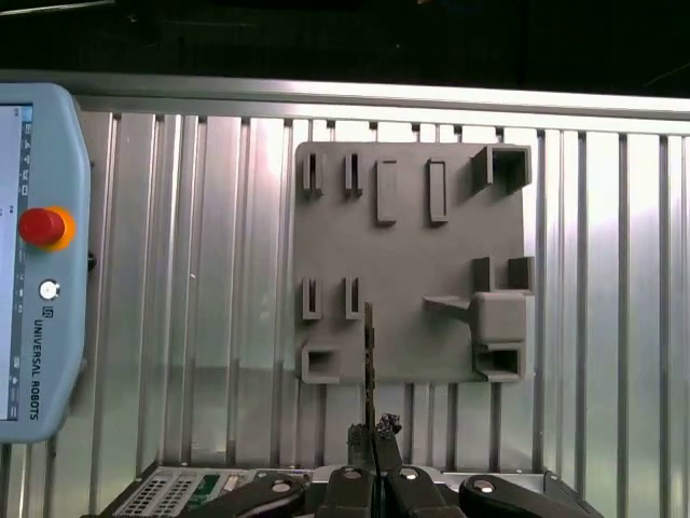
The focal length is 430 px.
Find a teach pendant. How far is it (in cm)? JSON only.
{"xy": [38, 269], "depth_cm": 34.2}
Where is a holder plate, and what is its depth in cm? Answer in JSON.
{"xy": [410, 269], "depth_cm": 38.4}
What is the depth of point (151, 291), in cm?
38.4
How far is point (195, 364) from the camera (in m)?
0.382
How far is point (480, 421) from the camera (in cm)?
38.7
